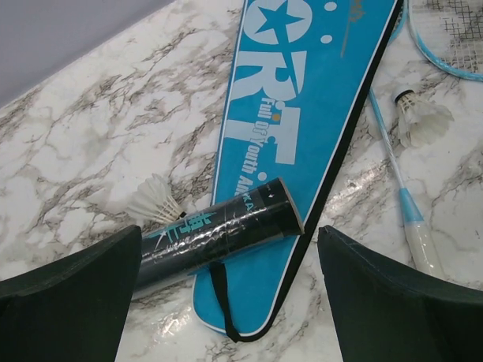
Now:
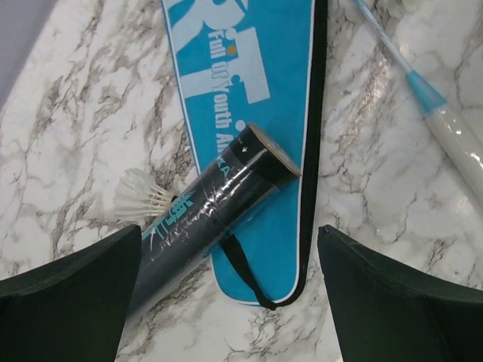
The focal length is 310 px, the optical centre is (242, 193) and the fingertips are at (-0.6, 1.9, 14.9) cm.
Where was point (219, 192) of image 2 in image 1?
[237, 220]
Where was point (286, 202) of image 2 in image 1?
[279, 251]
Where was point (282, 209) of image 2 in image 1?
[274, 256]
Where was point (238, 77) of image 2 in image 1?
[274, 139]
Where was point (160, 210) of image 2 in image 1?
[168, 218]
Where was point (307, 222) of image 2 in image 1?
[291, 274]
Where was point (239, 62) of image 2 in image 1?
[279, 128]
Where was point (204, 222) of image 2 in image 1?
[214, 241]
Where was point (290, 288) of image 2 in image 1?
[259, 326]
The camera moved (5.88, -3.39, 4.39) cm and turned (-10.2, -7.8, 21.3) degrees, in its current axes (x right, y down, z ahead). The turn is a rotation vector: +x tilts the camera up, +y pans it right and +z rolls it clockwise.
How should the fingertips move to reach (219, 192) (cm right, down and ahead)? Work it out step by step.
Same point in image 1: (237, 220)
Lens distortion: small
With the camera's turn undone = (237, 220) rotated by (10.2, 7.8, -21.3) degrees = (279, 158)
Shift in x = 279 - 219 = 60 px
Pixels from centre = 279 - 242 = 37 px
Depth = (focal length * move right - pixels from centre * move ahead) / shift = (310 * 5.88 - 37 * 4.39) / 60 = (1822.8 - 162.43) / 60 = 1660.37 / 60 = 27.7 cm
Right of the camera = (x - centre x) * depth / focal length = (219 - 242) * 27.7 / 310 = -2.1 cm
Down from the camera = (y - centre y) * depth / focal length = (192 - 193) * 27.7 / 310 = -0.1 cm
Offset = (right, down, depth) - fingertips = (-2.1, -0.1, 27.7) - (-0.6, 1.9, 14.9) = (-1.5, -2.0, 12.8) cm
Between the fingers? no
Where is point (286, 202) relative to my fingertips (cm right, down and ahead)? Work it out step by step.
Same point in image 1: (279, 251)
Lens distortion: small
With the camera's turn undone = (279, 251) rotated by (10.2, 7.8, -21.3) degrees = (330, 172)
Shift in x = 330 - 286 = 44 px
Pixels from centre = 330 - 242 = 88 px
Depth = (focal length * move right - pixels from centre * move ahead) / shift = (310 * 5.88 - 88 * 4.39) / 44 = (1822.8 - 386.32) / 44 = 1436.48 / 44 = 32.6 cm
Right of the camera = (x - centre x) * depth / focal length = (286 - 242) * 32.6 / 310 = 4.6 cm
Down from the camera = (y - centre y) * depth / focal length = (202 - 193) * 32.6 / 310 = 0.9 cm
Offset = (right, down, depth) - fingertips = (4.6, 0.9, 32.6) - (-0.6, 1.9, 14.9) = (5.2, -1.0, 17.7) cm
Between the fingers? no
